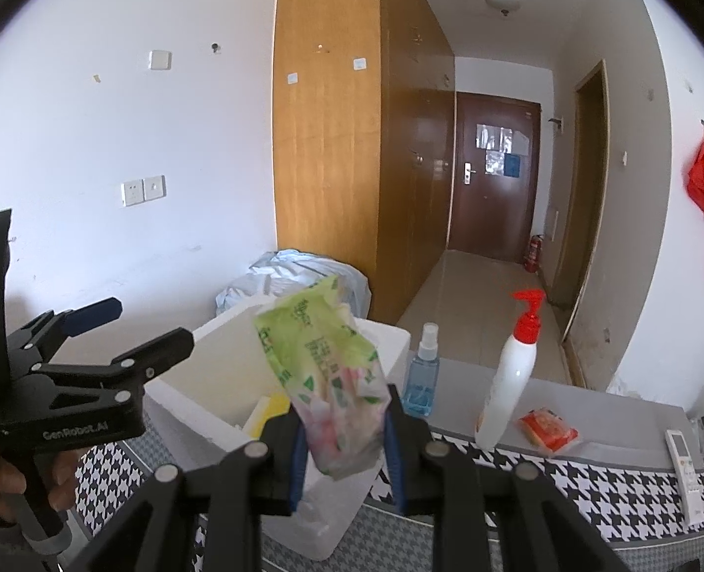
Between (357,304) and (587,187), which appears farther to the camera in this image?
(587,187)

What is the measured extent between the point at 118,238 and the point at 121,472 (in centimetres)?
88.3

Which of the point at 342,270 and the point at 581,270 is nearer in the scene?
the point at 342,270

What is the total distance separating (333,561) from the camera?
188mm

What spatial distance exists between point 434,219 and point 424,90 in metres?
1.238

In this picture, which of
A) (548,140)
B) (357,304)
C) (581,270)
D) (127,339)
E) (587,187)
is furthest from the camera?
(548,140)

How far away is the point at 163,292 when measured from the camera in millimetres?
1040

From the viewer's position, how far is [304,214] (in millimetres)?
1529

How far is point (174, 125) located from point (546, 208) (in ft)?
12.017

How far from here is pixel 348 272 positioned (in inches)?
56.07

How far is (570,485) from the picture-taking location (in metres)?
0.231

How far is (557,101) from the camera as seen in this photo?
7.573 ft

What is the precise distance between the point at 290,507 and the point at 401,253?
6.011ft

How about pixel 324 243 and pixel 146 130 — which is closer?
pixel 146 130

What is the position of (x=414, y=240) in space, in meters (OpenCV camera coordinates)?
(0.432, -0.320, 2.067)

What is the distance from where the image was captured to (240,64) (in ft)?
3.536

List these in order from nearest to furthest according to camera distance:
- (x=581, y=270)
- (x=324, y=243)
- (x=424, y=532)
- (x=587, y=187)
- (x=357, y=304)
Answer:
(x=424, y=532), (x=357, y=304), (x=324, y=243), (x=587, y=187), (x=581, y=270)

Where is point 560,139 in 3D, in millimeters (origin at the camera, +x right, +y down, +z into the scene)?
(2190, -1607, 2351)

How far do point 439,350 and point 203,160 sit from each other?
163.5 centimetres

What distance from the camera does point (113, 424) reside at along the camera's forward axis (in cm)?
8.1

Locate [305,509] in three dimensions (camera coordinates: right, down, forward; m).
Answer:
(-0.025, 0.123, 0.132)

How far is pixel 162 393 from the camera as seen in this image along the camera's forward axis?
6.87 inches

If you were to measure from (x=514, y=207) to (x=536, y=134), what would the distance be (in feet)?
3.194
